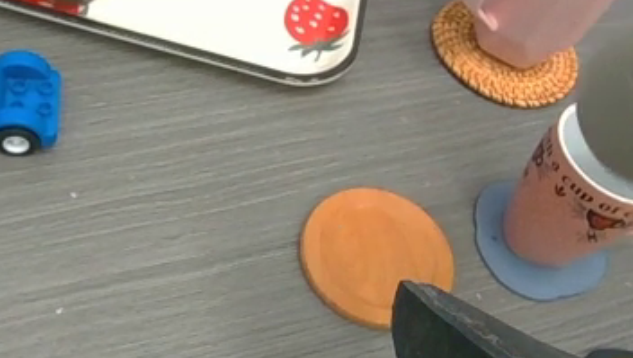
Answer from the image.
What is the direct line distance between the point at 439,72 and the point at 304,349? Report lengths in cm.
23.9 cm
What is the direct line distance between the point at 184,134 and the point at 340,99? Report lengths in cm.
11.1 cm
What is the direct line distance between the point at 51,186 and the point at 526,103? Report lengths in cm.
32.5 cm
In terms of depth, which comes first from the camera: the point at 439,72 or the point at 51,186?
The point at 51,186
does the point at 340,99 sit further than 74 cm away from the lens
No
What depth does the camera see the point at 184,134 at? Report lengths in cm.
47.7 cm
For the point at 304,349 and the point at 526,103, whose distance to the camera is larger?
The point at 526,103
